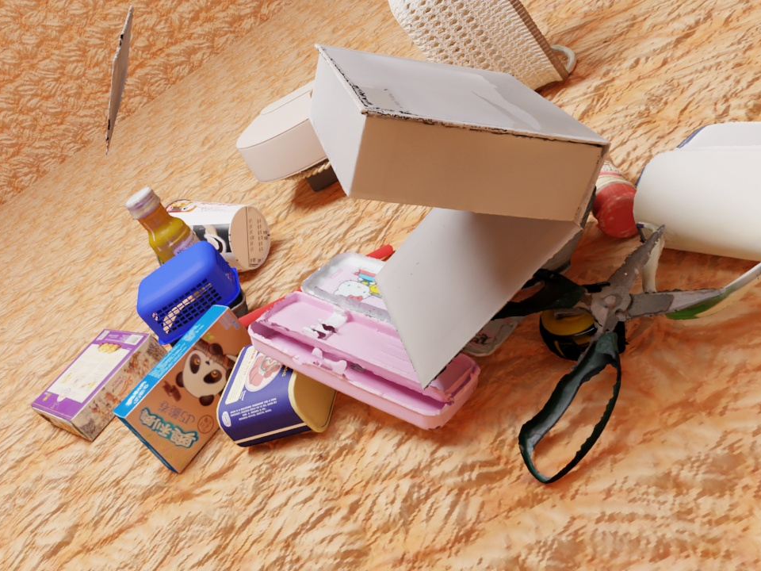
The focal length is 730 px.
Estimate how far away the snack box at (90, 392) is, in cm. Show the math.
Endpoints: (141, 332), (60, 428)
Physical size ≈ 16.3 cm
Size in pixels = √((141 - 60)² + (428 - 332)²) = 126 px
Distance from the camera = focal length · physical size / size in pixels = 730 · 16.3 / 126 = 94.4 cm
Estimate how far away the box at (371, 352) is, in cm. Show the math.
Endpoints: (306, 279), (441, 426)
Physical size ≈ 17.3 cm
Size in pixels = √((441 - 306)² + (426 - 279)²) = 200 px
Distance from the camera = focal length · physical size / size in pixels = 730 · 17.3 / 200 = 63.1 cm
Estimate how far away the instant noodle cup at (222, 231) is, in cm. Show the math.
Endpoints: (177, 199), (258, 268)
Physical size ≈ 14.6 cm
Size in pixels = √((258 - 177)² + (268 - 199)²) = 106 px
Distance from the camera = focal length · physical size / size in pixels = 730 · 14.6 / 106 = 100.5 cm
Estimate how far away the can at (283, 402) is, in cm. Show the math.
Endpoints: (229, 378), (325, 429)
Physical size ≈ 10.3 cm
Size in pixels = √((325 - 229)² + (429 - 378)²) = 109 px
Distance from the camera = focal length · physical size / size in pixels = 730 · 10.3 / 109 = 69.0 cm
